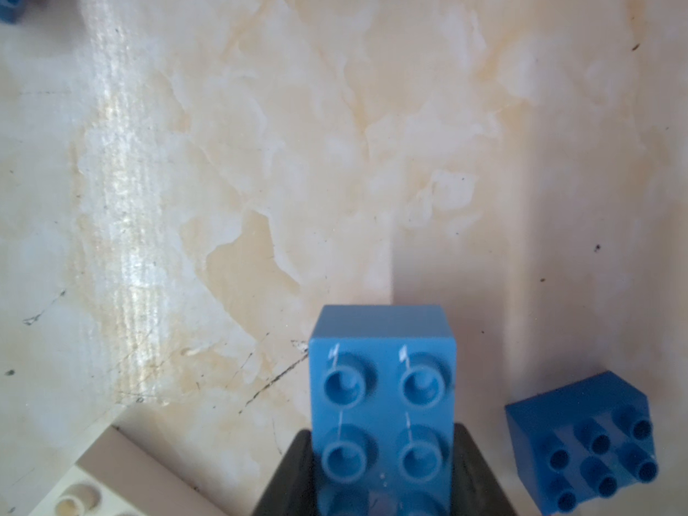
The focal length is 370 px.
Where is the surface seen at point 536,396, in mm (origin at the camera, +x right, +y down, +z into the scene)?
(81, 54, 150)

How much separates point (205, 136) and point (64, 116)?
0.04m

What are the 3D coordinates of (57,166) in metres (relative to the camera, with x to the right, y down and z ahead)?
(-0.092, -0.028, 0.131)

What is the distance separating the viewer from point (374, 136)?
5.20 inches

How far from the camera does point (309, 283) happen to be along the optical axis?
0.14m

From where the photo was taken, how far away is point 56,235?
0.442 ft

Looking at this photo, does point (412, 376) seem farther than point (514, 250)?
No

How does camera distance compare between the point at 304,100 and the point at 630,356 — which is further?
the point at 630,356

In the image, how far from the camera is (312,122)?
0.13m

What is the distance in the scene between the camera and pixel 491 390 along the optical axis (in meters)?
0.15

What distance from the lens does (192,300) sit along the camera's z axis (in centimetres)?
14.0

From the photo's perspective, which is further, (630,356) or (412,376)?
(630,356)

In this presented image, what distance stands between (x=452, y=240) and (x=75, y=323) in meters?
0.14

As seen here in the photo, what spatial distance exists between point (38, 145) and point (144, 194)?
0.03 m

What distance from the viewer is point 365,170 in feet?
0.44

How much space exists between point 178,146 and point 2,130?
53 mm

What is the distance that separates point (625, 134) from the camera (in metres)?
0.14

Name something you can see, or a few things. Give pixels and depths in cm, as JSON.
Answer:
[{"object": "light-blue oblong studded plastic brick", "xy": [383, 356], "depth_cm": 8.3}]
